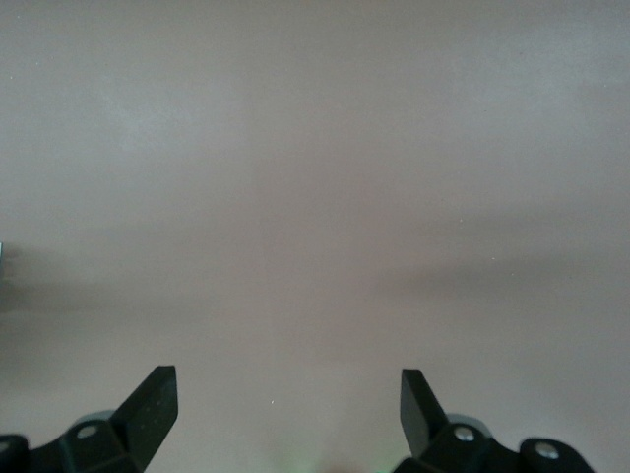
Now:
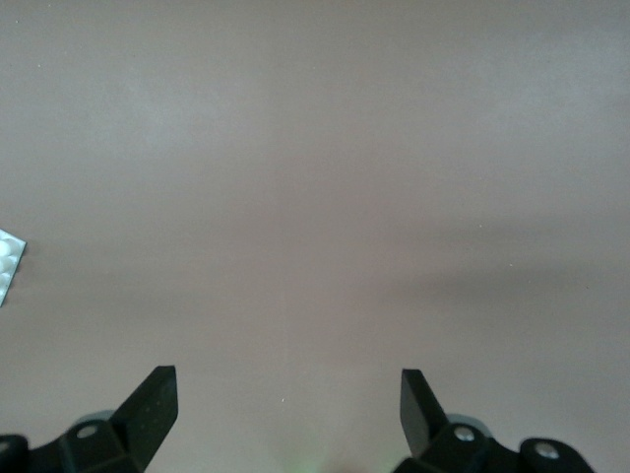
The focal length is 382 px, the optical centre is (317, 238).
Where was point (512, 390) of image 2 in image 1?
[501, 383]
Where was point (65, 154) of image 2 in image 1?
[42, 165]
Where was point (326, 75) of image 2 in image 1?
[299, 76]
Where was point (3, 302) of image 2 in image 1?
out of view
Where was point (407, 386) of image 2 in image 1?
on the gripper
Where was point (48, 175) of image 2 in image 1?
[26, 187]
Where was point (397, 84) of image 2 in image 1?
[370, 82]
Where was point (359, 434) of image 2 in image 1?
[351, 432]
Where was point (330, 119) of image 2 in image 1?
[305, 120]
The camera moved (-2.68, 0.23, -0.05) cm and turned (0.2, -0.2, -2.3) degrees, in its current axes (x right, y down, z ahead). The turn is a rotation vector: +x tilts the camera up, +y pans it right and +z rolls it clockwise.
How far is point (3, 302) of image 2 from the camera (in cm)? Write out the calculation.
In image 1: out of view, so can't triangulate
Depth by eye ≈ 61.5 cm
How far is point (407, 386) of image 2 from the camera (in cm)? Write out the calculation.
In image 1: it moves with the camera, so can't triangulate
Depth by eye ≈ 14.0 cm
